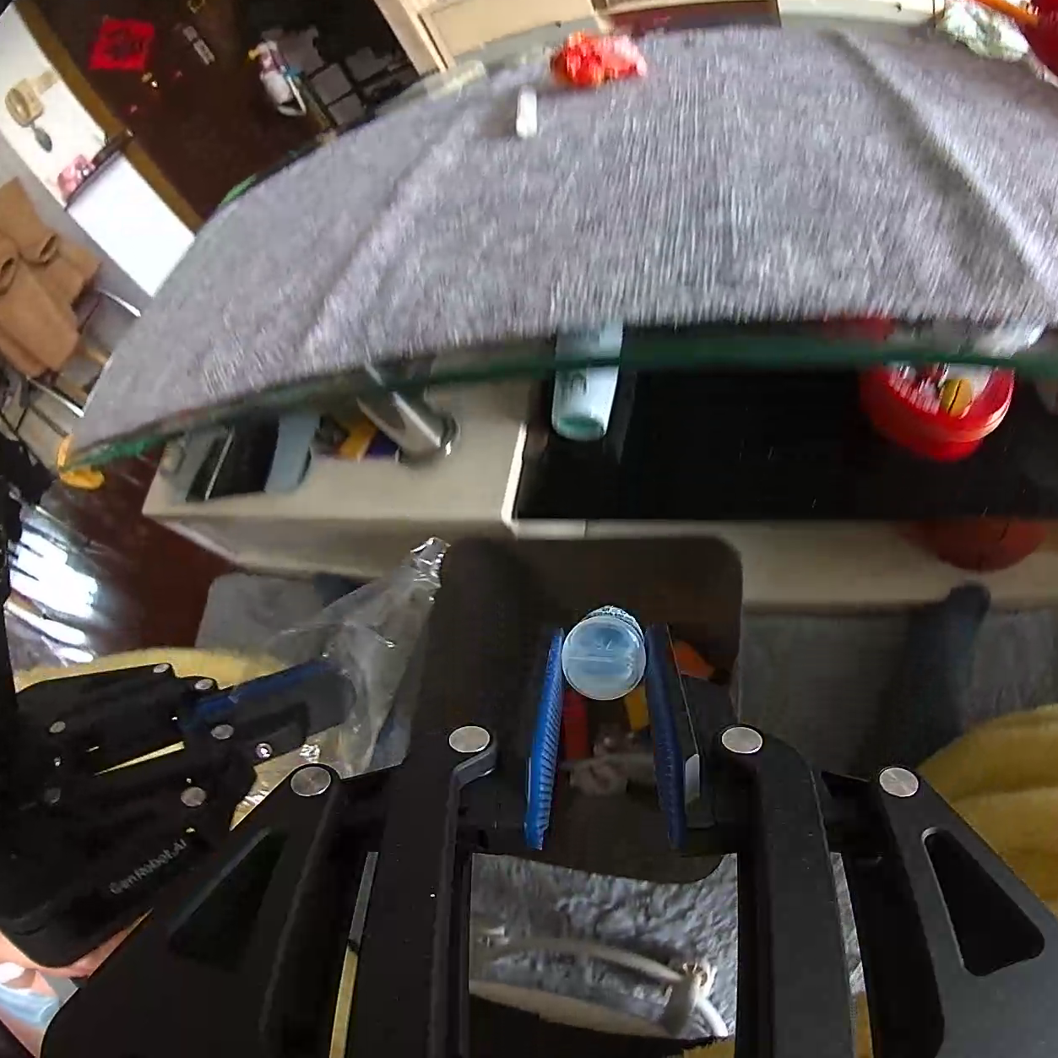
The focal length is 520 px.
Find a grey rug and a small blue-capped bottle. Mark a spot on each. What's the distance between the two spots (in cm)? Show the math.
Grey rug: at (600, 907), depth ~ 39.6 cm
Small blue-capped bottle: at (603, 652), depth ~ 11.9 cm
Offset in the image plane ~ 34.4 cm
Depth offset = 39.6 - 11.9 = 27.7 cm
Total distance = sqrt(offset in the image plane**2 + depth offset**2) = sqrt(34.4**2 + 27.7**2) = 44.2 cm
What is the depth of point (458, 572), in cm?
32.5
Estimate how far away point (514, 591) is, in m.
0.310
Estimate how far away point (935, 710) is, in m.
0.341
